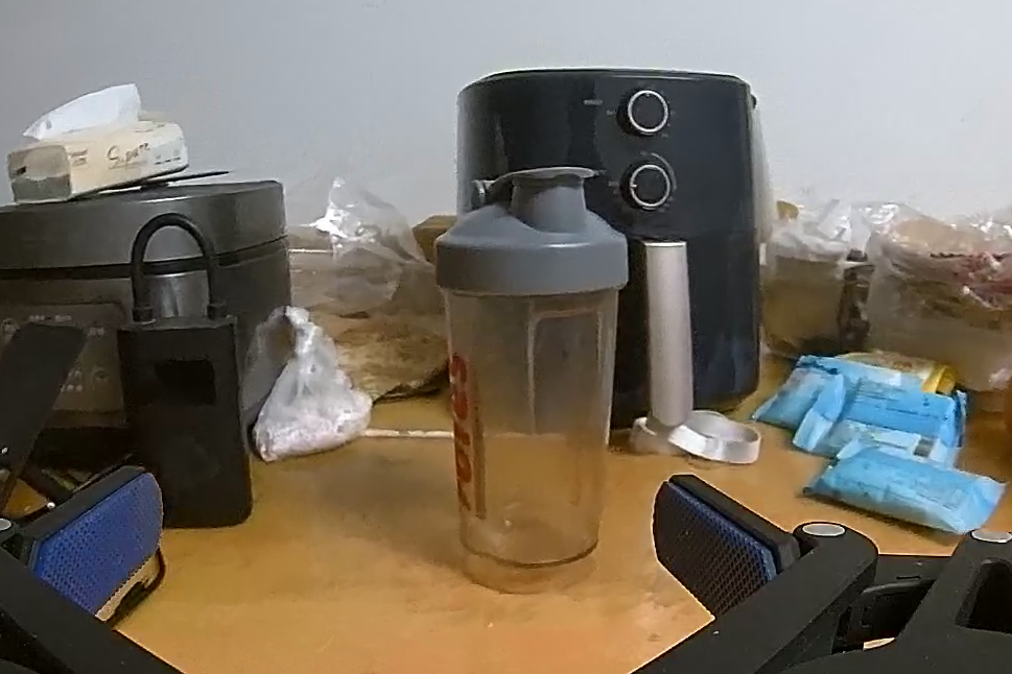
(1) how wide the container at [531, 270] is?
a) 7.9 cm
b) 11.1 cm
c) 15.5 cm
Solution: a
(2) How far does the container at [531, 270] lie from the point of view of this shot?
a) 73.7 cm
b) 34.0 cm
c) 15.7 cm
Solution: b
